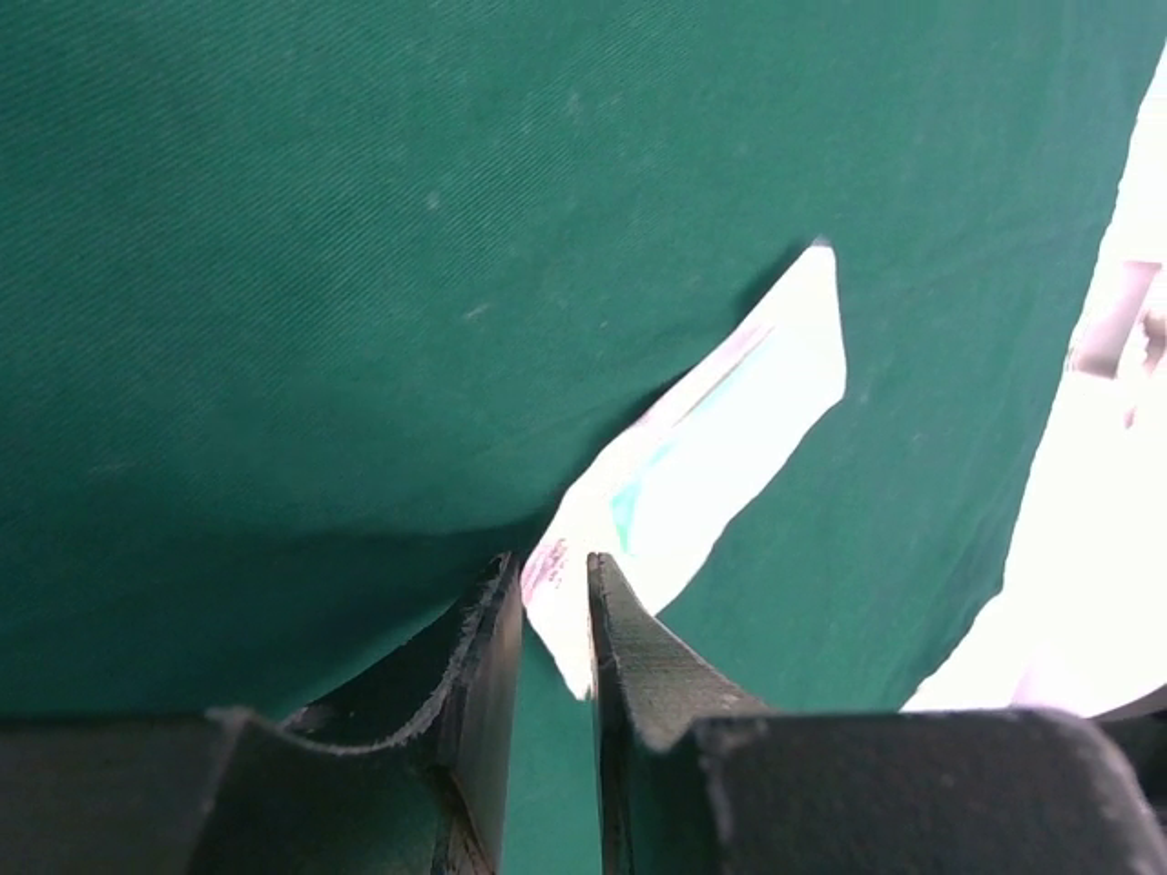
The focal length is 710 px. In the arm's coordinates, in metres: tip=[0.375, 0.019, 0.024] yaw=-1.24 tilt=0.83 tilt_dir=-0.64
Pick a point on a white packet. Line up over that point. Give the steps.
White packet: at (659, 496)
Going straight down, the gripper lands at: (541, 551)
Error right in the picture ≈ 0.036 m
Error up in the picture ≈ 0.000 m
Picture right, in the arm's axes = (cos(yaw), sin(yaw)) = (cos(-1.24), sin(-1.24)) = (0.325, -0.946)
Picture up, in the arm's axes = (-sin(yaw), cos(yaw)) = (0.946, 0.325)
Move = error right * picture right + error up * picture up = 0.036 * (0.325, -0.946) + 0.000 * (0.946, 0.325) = (0.012, -0.034) m
Target = tip + move = (0.375, 0.019) + (0.012, -0.034) = (0.387, -0.015) m
Length of the move = sqrt(0.012^2 + (-0.034)^2) = 0.036 m
Lined up before the move (within 0.02 m)? 0.036 >= 0.02, so no
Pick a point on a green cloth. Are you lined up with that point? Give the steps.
Green cloth: at (354, 265)
Going straight down, the gripper lands at: (541, 551)
Error right in the picture ≈ -0.031 m
Error up in the picture ≈ 0.063 m
Picture right, in the arm's axes = (cos(yaw), sin(yaw)) = (cos(-1.24), sin(-1.24)) = (0.325, -0.946)
Picture up, in the arm's axes = (-sin(yaw), cos(yaw)) = (0.946, 0.325)
Move = error right * picture right + error up * picture up = -0.031 * (0.325, -0.946) + 0.063 * (0.946, 0.325) = (0.050, 0.050) m
Target = tip + move = (0.375, 0.019) + (0.050, 0.050) = (0.425, 0.069) m
Length of the move = sqrt(0.050^2 + 0.050^2) = 0.071 m
Lined up (within 0.02 m)? 0.071 >= 0.02, so no
